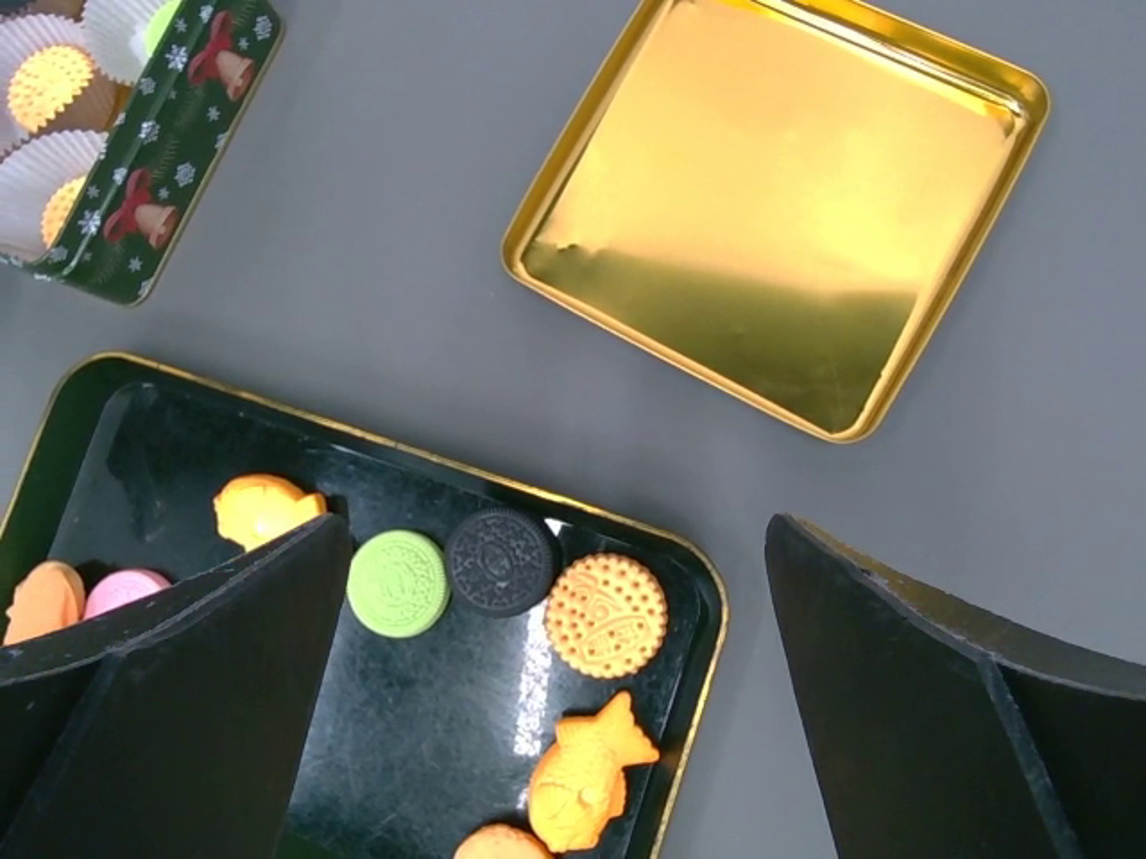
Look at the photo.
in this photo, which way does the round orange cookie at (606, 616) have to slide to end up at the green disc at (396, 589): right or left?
Left.

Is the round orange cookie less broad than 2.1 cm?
No.

